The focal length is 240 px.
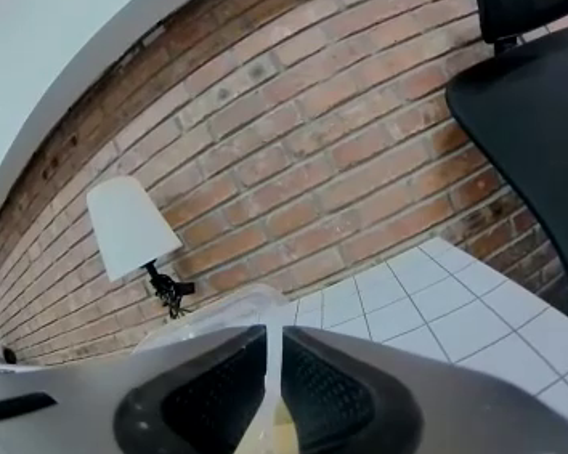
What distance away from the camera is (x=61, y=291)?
2.185 ft

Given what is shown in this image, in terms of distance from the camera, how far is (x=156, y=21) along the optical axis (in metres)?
0.390

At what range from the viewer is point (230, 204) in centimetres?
50.4

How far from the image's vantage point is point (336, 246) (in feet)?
1.603

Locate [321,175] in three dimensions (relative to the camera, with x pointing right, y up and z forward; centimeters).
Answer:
(7.4, 10.0, 46.4)

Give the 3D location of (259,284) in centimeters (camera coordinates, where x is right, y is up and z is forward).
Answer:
(-5.4, -12.8, 52.9)

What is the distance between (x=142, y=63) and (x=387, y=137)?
0.590 metres

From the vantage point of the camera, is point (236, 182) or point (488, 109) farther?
point (236, 182)

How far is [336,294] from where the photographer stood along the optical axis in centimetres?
43.8

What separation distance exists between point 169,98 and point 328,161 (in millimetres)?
383

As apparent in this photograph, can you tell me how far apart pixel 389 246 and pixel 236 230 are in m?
0.318

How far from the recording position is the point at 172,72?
0.460m

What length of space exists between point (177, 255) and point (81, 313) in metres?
0.515

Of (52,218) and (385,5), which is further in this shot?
(52,218)

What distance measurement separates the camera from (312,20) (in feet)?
1.306

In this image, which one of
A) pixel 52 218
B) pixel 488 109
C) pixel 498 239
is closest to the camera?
pixel 488 109

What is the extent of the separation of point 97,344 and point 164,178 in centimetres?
67.5

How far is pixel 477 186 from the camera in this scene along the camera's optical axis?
42.0 centimetres

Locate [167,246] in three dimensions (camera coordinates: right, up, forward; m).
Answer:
(-0.214, -0.037, 0.420)

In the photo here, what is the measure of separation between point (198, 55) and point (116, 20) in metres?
0.191

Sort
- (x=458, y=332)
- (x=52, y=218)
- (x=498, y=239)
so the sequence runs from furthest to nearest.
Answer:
(x=52, y=218), (x=498, y=239), (x=458, y=332)

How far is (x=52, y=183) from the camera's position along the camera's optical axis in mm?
581

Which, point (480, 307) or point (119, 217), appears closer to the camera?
point (480, 307)
